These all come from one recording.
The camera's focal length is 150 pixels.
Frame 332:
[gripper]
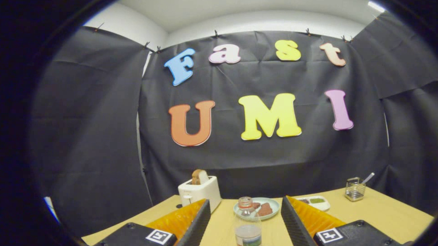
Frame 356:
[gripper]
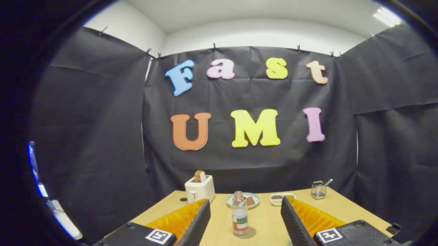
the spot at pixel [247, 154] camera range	97.0 centimeters.
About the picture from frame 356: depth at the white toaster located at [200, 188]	70.0 centimeters.
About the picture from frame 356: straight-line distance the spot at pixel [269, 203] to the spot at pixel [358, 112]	110.7 centimeters.
